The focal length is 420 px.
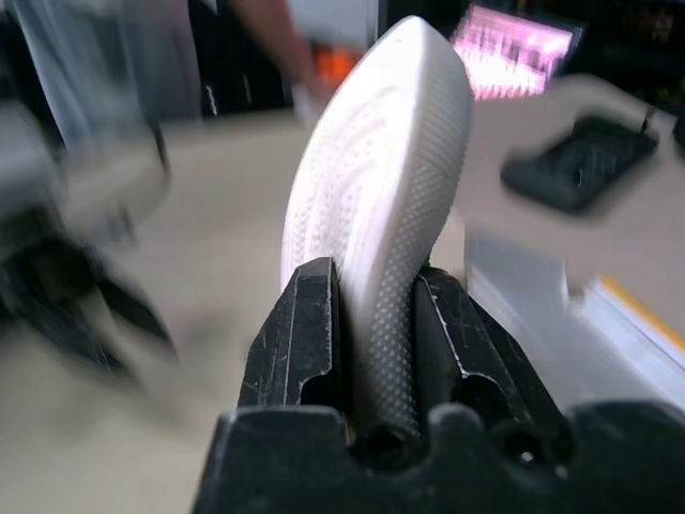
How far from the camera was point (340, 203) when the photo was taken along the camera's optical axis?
0.095m

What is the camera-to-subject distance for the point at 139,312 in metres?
0.253

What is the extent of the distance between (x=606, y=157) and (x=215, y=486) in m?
0.527

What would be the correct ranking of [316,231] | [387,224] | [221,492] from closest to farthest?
1. [221,492]
2. [387,224]
3. [316,231]

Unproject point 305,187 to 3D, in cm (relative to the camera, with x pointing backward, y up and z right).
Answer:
(-13.1, 2.1, -1.0)

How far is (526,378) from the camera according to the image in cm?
6.2

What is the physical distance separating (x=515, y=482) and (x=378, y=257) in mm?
39

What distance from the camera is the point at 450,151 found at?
0.080 meters

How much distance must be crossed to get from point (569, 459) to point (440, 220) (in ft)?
0.145

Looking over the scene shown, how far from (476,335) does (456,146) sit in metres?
0.037

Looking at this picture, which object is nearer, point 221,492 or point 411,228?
point 221,492

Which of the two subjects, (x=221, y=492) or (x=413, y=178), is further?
(x=413, y=178)

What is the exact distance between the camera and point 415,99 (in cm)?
8.0

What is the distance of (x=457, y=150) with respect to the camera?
0.082 m

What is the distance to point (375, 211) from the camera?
0.251 ft

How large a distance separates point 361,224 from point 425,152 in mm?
17

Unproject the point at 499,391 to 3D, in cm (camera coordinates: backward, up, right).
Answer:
(-6.1, -2.0, 2.3)

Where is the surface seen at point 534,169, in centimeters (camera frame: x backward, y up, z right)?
(-44.4, 9.1, 20.7)

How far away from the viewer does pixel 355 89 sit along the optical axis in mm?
115

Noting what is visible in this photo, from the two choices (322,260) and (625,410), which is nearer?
(625,410)

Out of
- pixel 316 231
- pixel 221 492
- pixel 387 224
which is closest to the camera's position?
pixel 221 492

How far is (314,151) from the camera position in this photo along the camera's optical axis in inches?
5.22
